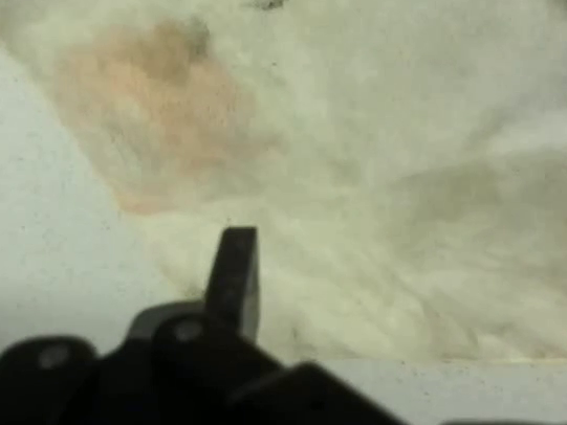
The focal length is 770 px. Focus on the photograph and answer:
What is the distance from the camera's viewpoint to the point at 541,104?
320 mm

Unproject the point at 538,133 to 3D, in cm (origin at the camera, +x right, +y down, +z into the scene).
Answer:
(11.1, -3.4, 33.0)

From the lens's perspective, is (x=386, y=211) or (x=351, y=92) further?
(x=386, y=211)

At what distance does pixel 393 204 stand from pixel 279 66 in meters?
0.09

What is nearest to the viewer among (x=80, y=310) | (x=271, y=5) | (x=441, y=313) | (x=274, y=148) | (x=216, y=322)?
(x=216, y=322)

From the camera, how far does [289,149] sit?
0.39 meters

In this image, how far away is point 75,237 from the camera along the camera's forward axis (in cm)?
49.8

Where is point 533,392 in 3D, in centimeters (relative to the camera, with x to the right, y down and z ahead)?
(14.6, 10.4, 45.2)

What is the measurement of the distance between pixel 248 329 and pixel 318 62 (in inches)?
9.00

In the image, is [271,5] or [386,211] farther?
[386,211]

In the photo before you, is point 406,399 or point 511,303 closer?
point 511,303

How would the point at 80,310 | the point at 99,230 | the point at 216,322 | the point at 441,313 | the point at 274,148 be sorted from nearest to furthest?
the point at 216,322 → the point at 274,148 → the point at 441,313 → the point at 99,230 → the point at 80,310

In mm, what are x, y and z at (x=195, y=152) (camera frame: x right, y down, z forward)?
(-47, -32, 409)

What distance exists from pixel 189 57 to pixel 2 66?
0.12 meters

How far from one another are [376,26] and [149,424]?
0.786 feet

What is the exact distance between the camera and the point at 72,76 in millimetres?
403

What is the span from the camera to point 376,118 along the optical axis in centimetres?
35.4

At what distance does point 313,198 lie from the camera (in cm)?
40.3

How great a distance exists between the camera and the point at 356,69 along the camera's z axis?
1.115 ft

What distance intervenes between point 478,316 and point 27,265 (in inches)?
12.07

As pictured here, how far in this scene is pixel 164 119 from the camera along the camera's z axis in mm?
401

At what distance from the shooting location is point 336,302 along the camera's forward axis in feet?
1.50

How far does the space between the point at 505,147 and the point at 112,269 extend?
27.8 cm
